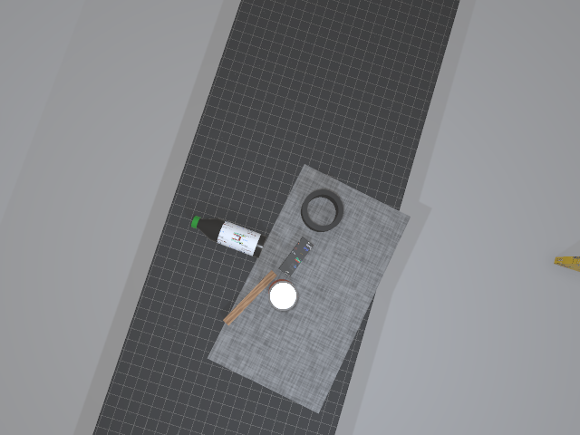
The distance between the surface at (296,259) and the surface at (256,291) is 125 mm.
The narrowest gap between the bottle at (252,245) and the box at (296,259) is 55 mm.
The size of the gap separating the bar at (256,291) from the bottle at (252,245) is 43 mm.
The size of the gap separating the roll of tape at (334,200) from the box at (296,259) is 29 mm.
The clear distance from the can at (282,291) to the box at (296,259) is 9 mm.
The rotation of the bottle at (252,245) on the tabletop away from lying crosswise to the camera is 21 degrees.
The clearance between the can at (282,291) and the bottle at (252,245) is 68 mm.
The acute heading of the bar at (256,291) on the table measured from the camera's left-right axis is 46 degrees.
